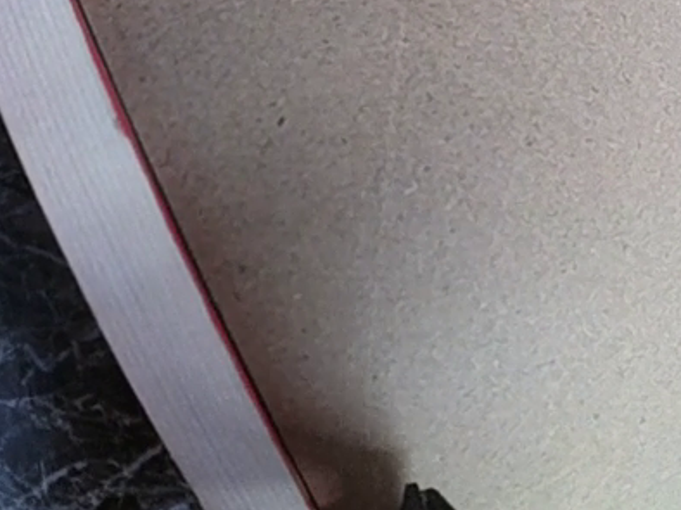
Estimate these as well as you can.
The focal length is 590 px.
the spot at pixel (436, 102) camera distance = 0.10 m
depth of the spot at pixel (294, 382) = 0.10 m
the spot at pixel (194, 358) distance from lens = 0.08 m
the spot at pixel (324, 255) depth from viewpoint = 0.10 m
closest to lens, the spot at pixel (662, 479) or the spot at pixel (166, 382) = The spot at pixel (166, 382)
direct distance the spot at pixel (431, 237)–the spot at pixel (194, 358) = 0.04 m
measured depth of the spot at pixel (431, 237) = 0.10 m
the spot at pixel (324, 255) to the spot at pixel (166, 382) dist = 0.03 m
